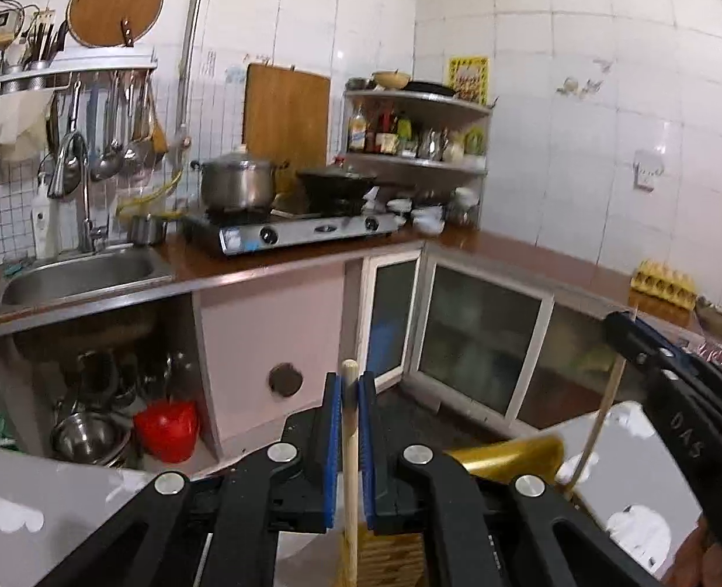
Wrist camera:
Is the corner shelf seen at x=413, y=134 farther from the camera than the sink seen at x=80, y=277, or is it the other way around? Tell me briefly. Answer: The corner shelf is the more distant one.
Could you figure out which of the point at x=400, y=519 and the gas stove seen at x=290, y=230 is farther away? Tell me briefly. Answer: The gas stove seen at x=290, y=230 sits farther back.
What's the range from the camera to the point at x=115, y=174? Tell me briefly. Answer: 37.3 in from the camera.
